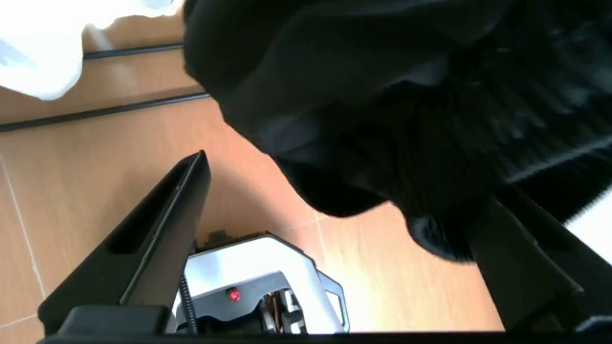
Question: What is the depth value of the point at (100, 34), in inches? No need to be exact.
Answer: Around 37 in

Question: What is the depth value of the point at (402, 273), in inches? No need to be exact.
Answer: Around 49 in

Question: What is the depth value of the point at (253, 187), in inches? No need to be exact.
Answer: Around 42 in

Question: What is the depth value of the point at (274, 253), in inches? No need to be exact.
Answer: Around 32 in

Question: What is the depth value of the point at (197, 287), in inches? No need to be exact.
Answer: Around 29 in

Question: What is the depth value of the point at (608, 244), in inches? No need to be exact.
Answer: Around 41 in

